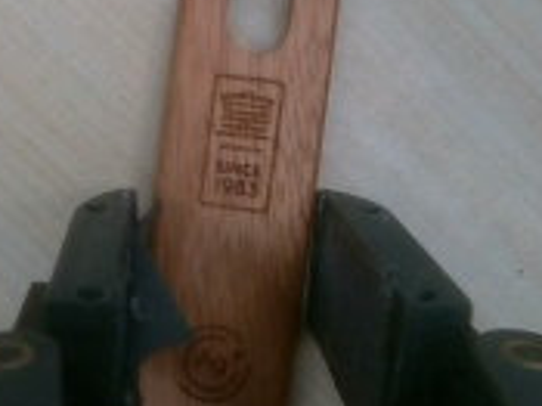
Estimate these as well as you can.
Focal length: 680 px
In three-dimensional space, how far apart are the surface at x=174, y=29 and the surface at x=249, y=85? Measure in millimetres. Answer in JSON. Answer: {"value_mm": 18}
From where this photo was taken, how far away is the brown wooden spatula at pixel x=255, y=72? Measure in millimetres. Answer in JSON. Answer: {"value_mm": 106}
